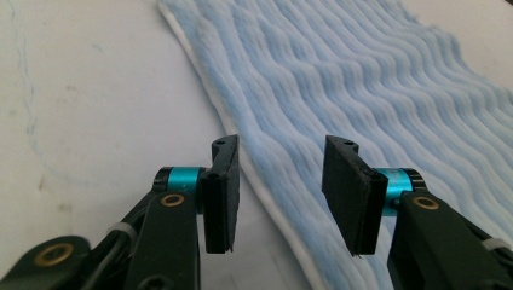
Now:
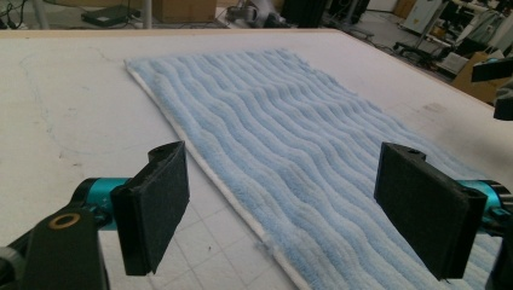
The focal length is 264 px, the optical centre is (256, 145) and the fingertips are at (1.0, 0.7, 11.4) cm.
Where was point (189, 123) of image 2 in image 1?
[243, 115]
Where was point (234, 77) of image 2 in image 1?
[314, 39]
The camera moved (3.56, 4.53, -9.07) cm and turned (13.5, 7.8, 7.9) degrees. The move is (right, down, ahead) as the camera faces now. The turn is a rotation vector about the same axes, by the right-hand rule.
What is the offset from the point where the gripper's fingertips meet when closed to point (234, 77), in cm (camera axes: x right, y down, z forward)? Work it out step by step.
Same point in image 1: (314, 39)
Lens distortion: small
With the camera's turn undone = (314, 39) rotated by (-13.5, -7.8, -7.9) degrees = (265, 103)
Parallax in x = 265 - 234 = 31 px
Pixels from centre = 265 - 256 = 9 px
Depth = (focal length * move right - pixels from centre * move ahead) / parallax = (264 * 3.56 - 9 * (-9.07)) / 31 = (939.84 - (-81.63)) / 31 = 1021.47 / 31 = 33.0 cm
Right of the camera = (x - centre x) * depth / focal length = (234 - 256) * 33.0 / 264 = -2.8 cm
Down from the camera = (y - centre y) * depth / focal length = (77 - 145) * 33.0 / 264 = -8.5 cm
Offset = (right, down, depth) - fingertips = (-2.8, -8.5, 33.0) - (1.0, 0.7, 11.4) = (-3.8, -9.2, 21.6) cm
Between the fingers? no
